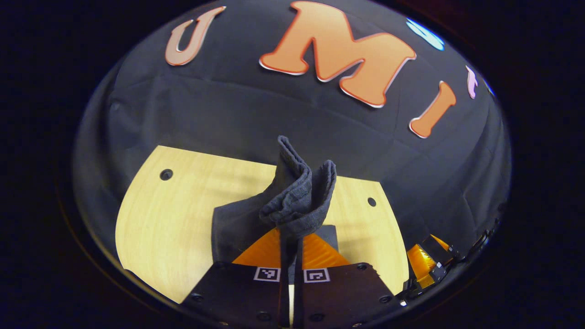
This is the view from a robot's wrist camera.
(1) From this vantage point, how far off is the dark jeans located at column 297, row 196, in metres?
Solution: approximately 0.11 metres
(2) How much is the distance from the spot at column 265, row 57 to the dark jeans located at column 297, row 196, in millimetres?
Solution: approximately 135 millimetres
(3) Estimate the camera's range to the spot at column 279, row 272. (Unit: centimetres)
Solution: approximately 6 centimetres
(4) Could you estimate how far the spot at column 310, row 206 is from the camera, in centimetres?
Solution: approximately 12 centimetres
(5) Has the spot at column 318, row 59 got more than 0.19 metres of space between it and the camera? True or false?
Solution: false
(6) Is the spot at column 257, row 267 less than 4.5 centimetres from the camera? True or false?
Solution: false
